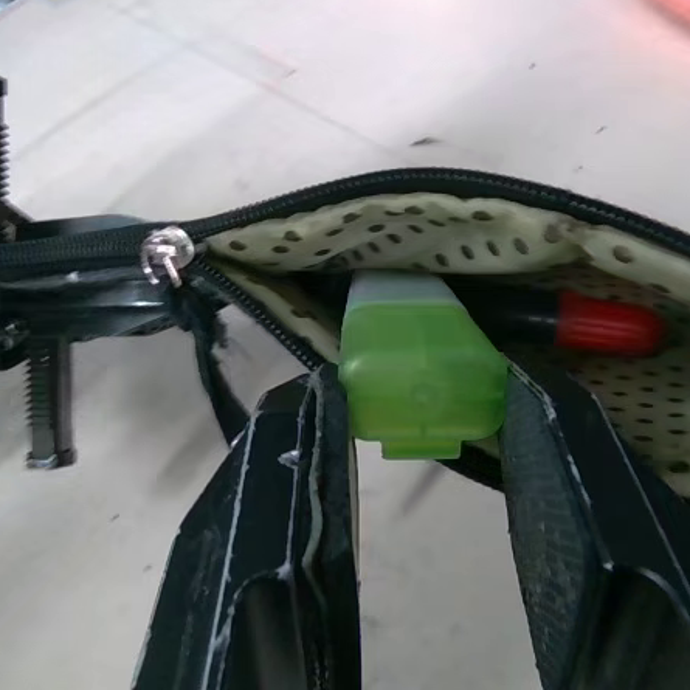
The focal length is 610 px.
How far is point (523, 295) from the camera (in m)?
0.121
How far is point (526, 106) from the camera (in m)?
0.297
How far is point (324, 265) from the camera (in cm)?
12.2
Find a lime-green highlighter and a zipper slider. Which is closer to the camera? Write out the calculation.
Lime-green highlighter: at (422, 372), depth ≈ 9.0 cm
Zipper slider: at (171, 248), depth ≈ 12.4 cm
Compare the depths: 9.0 < 12.4
Closer: lime-green highlighter
